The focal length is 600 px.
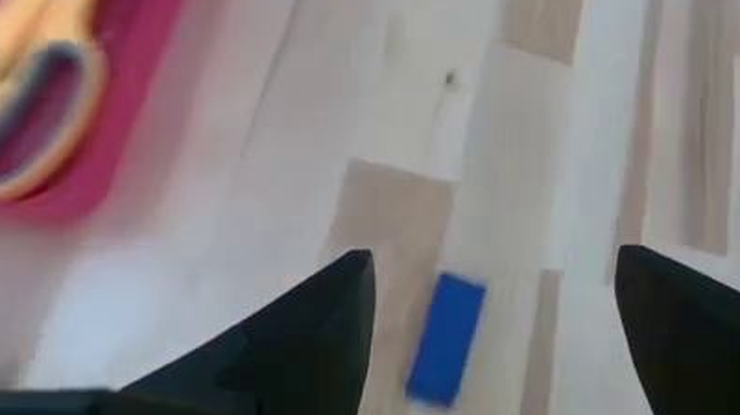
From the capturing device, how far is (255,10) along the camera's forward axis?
0.270 metres

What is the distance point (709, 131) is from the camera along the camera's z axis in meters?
0.274

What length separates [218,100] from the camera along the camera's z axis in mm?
256

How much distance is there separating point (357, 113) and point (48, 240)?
12.7cm

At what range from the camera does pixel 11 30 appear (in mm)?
244

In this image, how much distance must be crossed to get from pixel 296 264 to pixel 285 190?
3.1 centimetres

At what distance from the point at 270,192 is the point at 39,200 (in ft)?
0.270

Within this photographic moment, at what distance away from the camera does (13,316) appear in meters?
0.228

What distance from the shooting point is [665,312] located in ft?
0.275

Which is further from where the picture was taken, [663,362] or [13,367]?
[13,367]

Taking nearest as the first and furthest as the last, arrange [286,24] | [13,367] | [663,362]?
[663,362] < [13,367] < [286,24]

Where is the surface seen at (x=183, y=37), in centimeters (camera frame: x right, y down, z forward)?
(-7.9, -7.3, 26.3)

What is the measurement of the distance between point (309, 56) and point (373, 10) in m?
0.039

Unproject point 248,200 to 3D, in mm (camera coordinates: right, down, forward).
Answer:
(-48, -3, 246)

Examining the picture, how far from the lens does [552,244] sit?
25.1 cm

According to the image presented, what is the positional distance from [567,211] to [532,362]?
67mm

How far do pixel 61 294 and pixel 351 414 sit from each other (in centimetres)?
17.6

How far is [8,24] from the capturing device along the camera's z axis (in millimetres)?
244

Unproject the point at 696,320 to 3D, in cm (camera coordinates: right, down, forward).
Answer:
(4.3, 1.5, 7.5)

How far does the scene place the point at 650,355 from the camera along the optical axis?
0.294 feet

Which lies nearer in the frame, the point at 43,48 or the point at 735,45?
the point at 43,48

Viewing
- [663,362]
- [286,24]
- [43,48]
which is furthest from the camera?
[286,24]

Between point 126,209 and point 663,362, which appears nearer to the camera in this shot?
point 663,362
